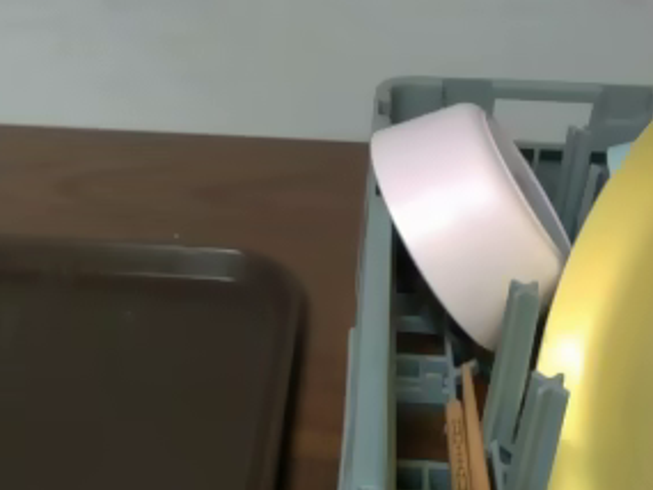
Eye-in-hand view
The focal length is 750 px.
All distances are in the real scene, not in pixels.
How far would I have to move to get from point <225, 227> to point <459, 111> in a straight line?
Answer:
0.20 m
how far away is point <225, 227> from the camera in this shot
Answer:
0.49 m
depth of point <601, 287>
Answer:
0.29 m
